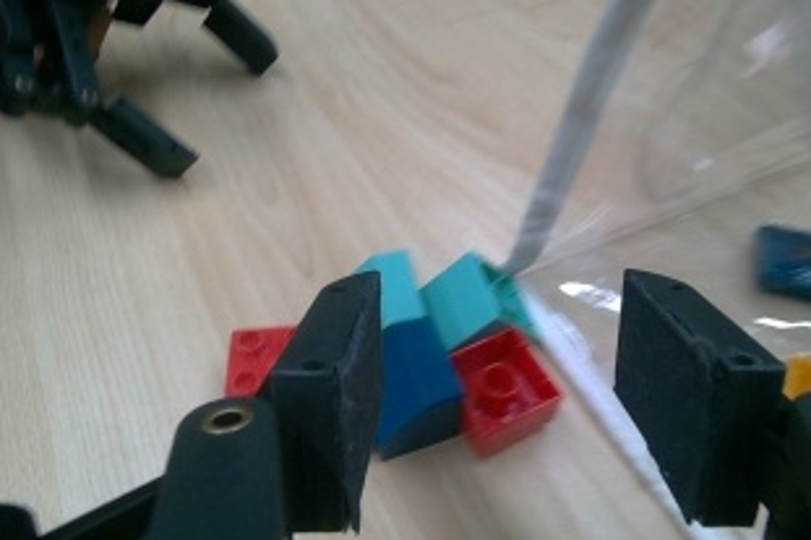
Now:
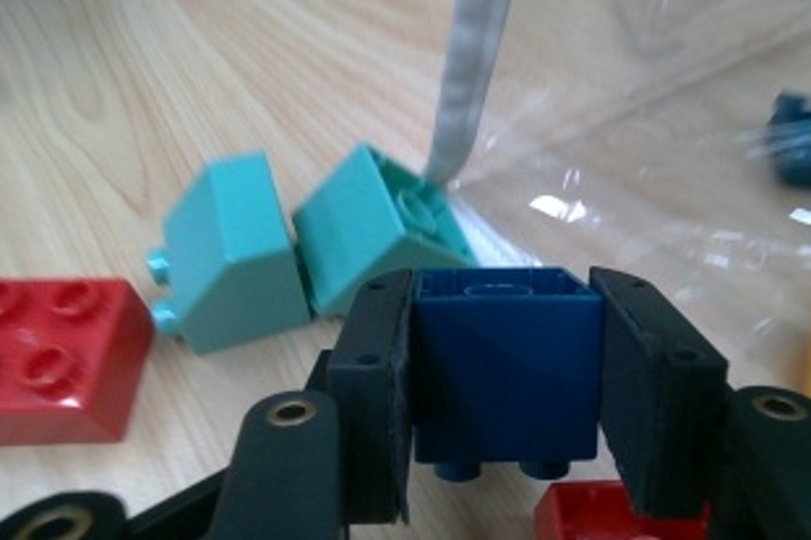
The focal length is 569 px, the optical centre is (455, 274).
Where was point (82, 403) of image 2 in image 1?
hidden
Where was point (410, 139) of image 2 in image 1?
[490, 234]
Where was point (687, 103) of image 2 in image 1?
[694, 220]
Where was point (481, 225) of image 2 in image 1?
[541, 304]
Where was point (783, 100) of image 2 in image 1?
[763, 227]
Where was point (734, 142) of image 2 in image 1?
[726, 254]
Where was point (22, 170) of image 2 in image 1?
[229, 239]
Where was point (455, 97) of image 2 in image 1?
[532, 227]
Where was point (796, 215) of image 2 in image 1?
[765, 313]
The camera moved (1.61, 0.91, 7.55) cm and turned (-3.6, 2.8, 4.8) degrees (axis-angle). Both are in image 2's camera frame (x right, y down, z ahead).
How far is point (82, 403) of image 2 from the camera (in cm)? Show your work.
In image 1: hidden, so can't triangulate
Estimated depth ≈ 11.0 cm
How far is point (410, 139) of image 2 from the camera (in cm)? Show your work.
In image 1: (490, 234)
Lens distortion: small
With the camera's turn undone = (490, 234) rotated by (3.6, -2.8, -4.8) degrees = (457, 196)
Shift in y = 196 − 139 = 57 px
Pixels from centre = 196 − 274 = -78 px
Depth = (focal length × move down − pixels from centre × move ahead) ÷ shift = (569 × 0.91 − (-78) × 7.55) ÷ 57 = (517.79 − (-588.9)) ÷ 57 = 1106.69 ÷ 57 = 19.4 cm
